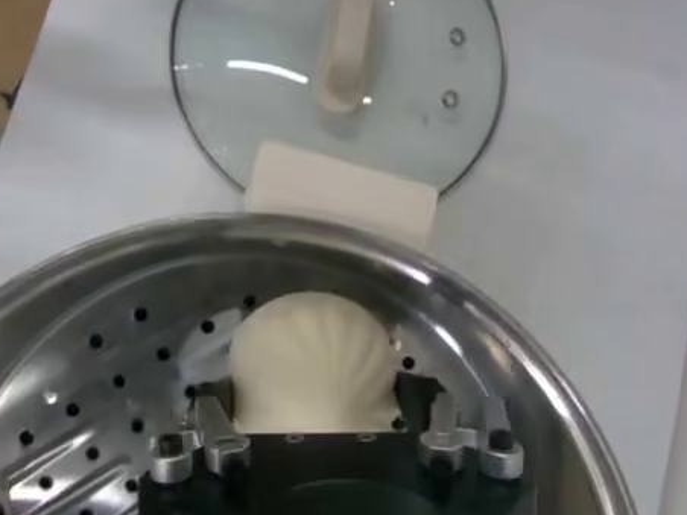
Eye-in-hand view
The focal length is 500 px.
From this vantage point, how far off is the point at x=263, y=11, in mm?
418 mm from the camera.
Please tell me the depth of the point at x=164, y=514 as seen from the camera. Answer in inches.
I'd say 5.1 in.
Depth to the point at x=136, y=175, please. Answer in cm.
Roughly 38.7 cm.
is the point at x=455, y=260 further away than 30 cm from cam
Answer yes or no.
Yes
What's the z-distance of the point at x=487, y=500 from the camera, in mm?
That's 142 mm.
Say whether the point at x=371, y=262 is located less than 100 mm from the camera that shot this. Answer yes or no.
No
